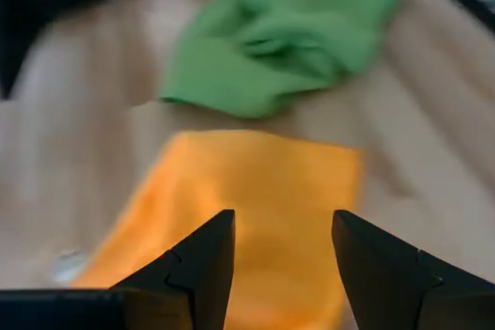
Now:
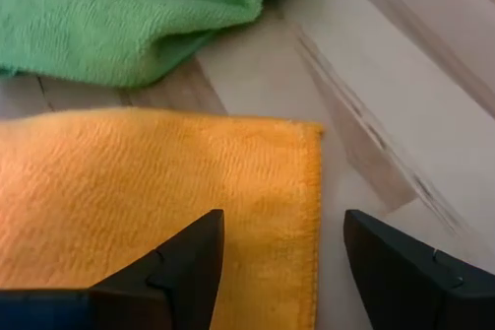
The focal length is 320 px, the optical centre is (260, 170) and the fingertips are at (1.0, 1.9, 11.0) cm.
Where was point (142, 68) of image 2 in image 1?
[264, 109]
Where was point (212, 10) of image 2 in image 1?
[305, 80]
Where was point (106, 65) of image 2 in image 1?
[244, 105]
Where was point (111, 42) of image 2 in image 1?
[247, 93]
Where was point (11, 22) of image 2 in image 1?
[193, 78]
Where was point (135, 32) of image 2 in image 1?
[261, 89]
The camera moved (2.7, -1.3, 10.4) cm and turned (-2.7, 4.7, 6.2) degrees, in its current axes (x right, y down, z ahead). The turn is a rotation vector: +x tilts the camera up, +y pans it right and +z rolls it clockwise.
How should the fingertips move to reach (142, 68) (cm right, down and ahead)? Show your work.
Same point in image 1: (264, 109)
Lens distortion: small
Corrected for the turn = (264, 109) rotated by (2.7, -4.7, -6.2) degrees = (230, 94)
Shift in x = 230 − 142 = 88 px
Pixels from centre = 230 − 260 = -30 px
Depth = (focal length × move right − pixels from centre × move ahead) ÷ shift = (320 × 2.7 − (-30) × 10.4) ÷ 88 = (864 − (-312)) ÷ 88 = 1176 ÷ 88 = 13.4 cm
Right of the camera = (x − centre x) × depth ÷ focal length = (142 − 260) × 13.4 ÷ 320 = -4.9 cm
Down from the camera = (y − centre y) × depth ÷ focal length = (68 − 170) × 13.4 ÷ 320 = -4.3 cm
From the fingertips = (right, down, depth) − fingertips = (-4.9, -4.3, 13.4) − (1.0, 1.9, 11.0) = (-5.9, -6.2, 2.4) cm
If I closed now, would that point be between the fingertips? no
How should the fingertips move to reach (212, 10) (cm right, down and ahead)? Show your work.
Same point in image 1: (305, 80)
Lens distortion: small
Corrected for the turn = (305, 80) rotated by (2.7, -4.7, -6.2) degrees = (268, 61)
Shift in x = 268 − 212 = 56 px
Pixels from centre = 268 − 260 = 8 px
Depth = (focal length × move right − pixels from centre × move ahead) ÷ shift = (320 × 2.7 − 8 × 10.4) ÷ 56 = (864 − 83.2) ÷ 56 = 780.8 ÷ 56 = 13.9 cm
Right of the camera = (x − centre x) × depth ÷ focal length = (212 − 260) × 13.9 ÷ 320 = -2.1 cm
Down from the camera = (y − centre y) × depth ÷ focal length = (10 − 170) × 13.9 ÷ 320 = -7.0 cm
From the fingertips = (right, down, depth) − fingertips = (-2.1, -7.0, 13.9) − (1.0, 1.9, 11.0) = (-3.1, -8.9, 2.9) cm
If I closed now, would that point be between the fingertips? no
